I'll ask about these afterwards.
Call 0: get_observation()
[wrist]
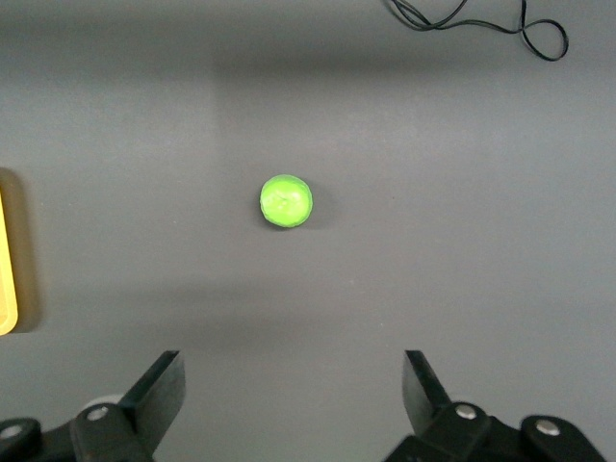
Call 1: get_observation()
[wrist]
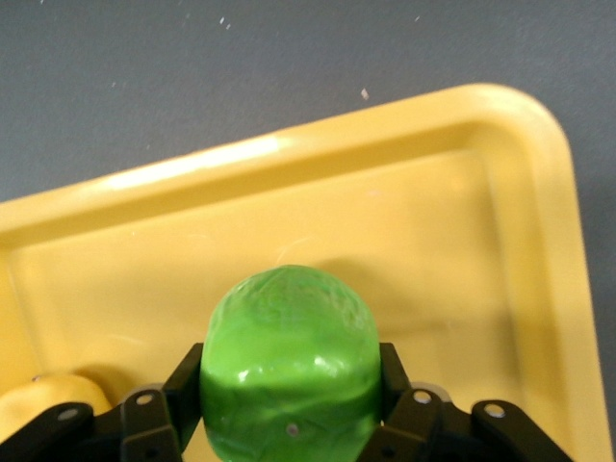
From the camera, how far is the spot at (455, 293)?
7.3 inches.
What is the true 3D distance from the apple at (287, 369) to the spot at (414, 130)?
4.4 inches.
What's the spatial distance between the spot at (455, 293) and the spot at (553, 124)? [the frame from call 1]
3.4 inches.
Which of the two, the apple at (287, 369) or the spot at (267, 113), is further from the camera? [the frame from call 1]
The spot at (267, 113).
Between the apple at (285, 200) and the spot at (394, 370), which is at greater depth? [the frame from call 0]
The spot at (394, 370).
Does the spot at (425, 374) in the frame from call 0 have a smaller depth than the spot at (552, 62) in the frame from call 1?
Yes.
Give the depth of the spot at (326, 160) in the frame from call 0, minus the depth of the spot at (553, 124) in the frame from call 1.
16.2 inches.
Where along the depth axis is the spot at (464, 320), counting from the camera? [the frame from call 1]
7.3 inches.
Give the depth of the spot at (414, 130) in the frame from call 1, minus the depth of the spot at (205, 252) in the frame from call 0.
-16.4 inches.
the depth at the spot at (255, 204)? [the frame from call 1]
7.6 inches.
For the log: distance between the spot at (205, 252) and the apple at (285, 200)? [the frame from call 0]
6.6 inches.
